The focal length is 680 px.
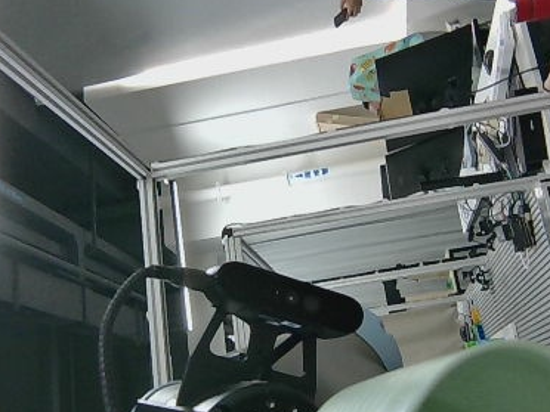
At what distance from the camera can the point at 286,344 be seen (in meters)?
0.37

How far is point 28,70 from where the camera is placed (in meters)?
1.11

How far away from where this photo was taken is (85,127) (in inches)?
51.28

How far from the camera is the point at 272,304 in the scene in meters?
0.35

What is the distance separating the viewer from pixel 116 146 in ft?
4.57

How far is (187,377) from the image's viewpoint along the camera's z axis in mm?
354
